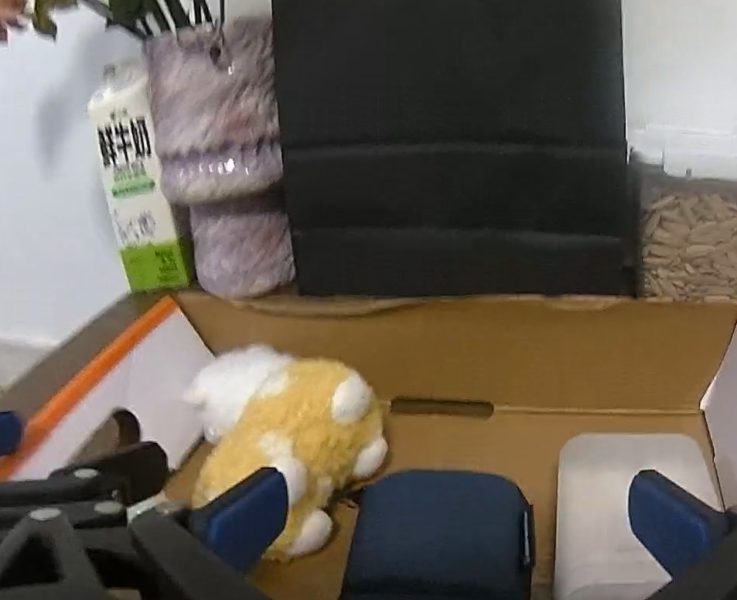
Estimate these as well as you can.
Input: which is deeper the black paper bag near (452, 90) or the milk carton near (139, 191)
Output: The milk carton
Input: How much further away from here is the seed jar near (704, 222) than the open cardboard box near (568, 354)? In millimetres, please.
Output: 56 millimeters
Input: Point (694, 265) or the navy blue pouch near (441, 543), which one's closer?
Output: The navy blue pouch near (441, 543)
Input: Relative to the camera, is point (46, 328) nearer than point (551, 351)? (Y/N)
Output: N
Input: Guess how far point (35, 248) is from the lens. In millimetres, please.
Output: 791 millimeters
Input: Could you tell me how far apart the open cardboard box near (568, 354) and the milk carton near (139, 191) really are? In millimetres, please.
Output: 433 millimeters
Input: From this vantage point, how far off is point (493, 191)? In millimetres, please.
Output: 391 millimeters
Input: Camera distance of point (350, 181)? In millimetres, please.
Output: 427 millimeters
